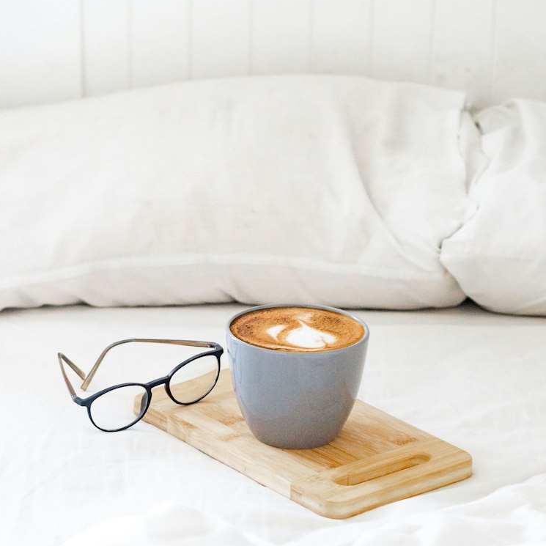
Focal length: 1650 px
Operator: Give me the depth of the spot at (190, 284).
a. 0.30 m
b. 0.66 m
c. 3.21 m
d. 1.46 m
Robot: d. 1.46 m
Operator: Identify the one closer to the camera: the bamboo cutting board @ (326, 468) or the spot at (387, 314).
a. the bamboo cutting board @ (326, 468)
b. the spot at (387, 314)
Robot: a. the bamboo cutting board @ (326, 468)
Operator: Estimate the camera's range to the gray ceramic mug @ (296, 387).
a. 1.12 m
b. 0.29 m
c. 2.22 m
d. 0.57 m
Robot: a. 1.12 m
